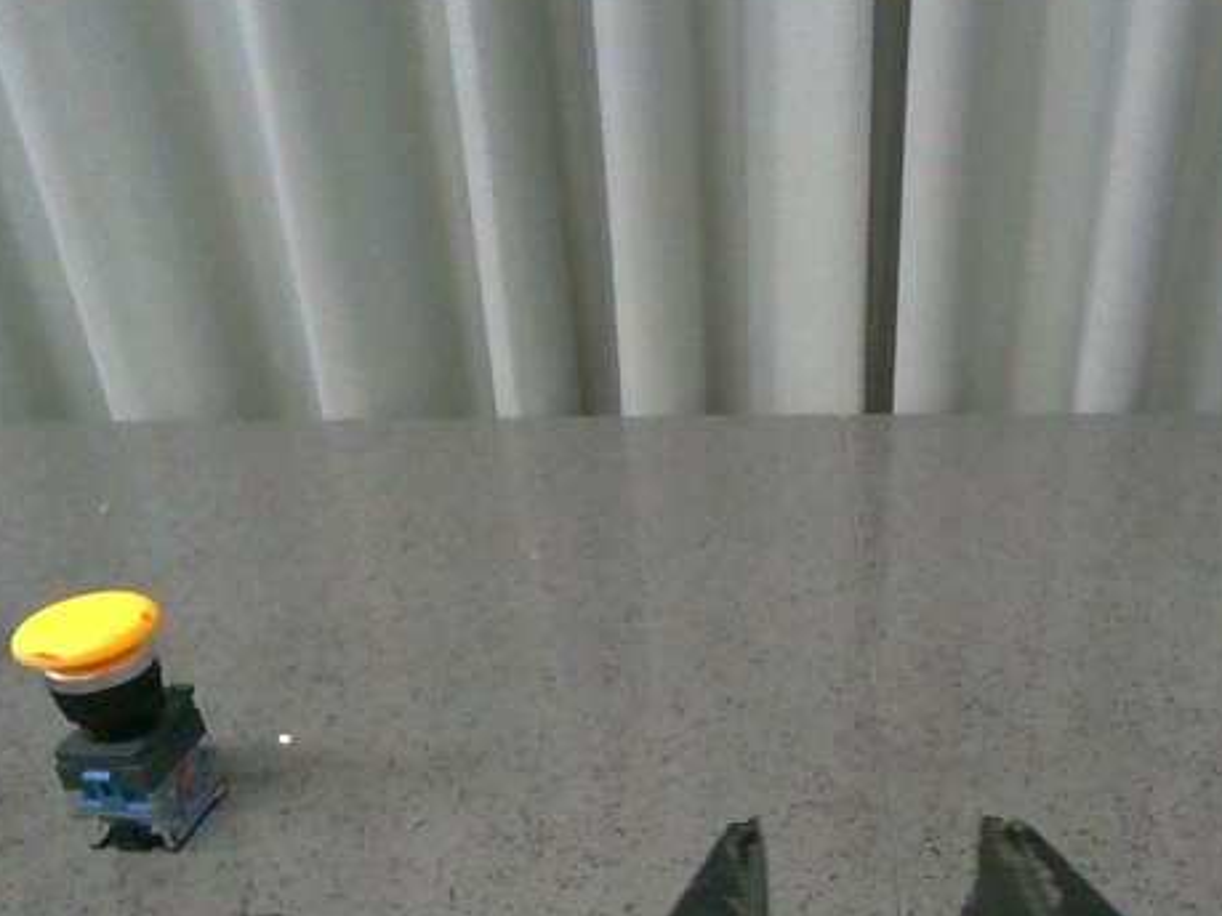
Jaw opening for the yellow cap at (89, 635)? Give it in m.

0.04 m

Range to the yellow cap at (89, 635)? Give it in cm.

30 cm

